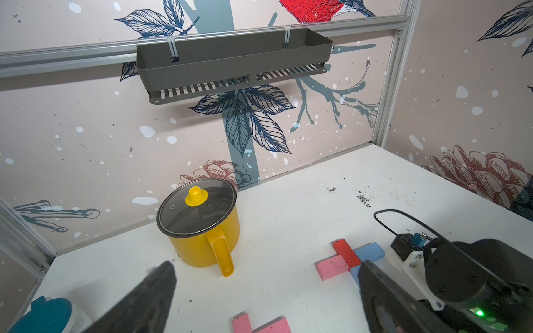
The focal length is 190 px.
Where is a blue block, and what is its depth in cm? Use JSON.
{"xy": [371, 252], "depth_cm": 40.7}
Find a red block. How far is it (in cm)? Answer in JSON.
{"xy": [341, 246], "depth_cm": 42.4}
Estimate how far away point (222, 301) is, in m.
0.369
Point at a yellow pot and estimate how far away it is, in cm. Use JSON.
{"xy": [197, 213], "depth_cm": 38.7}
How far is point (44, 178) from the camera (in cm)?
44.6
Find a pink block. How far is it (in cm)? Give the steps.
Pixel: (334, 266)
Edge pixels: (318, 272), (345, 262)
Apparent size = √((345 - 318)² + (272 - 262)²) = 29 px
Real size ≈ 6.3 cm
Depth = focal length × real size / apparent size = 190 × 6.3 / 29 = 41.3 cm
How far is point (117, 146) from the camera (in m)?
0.481
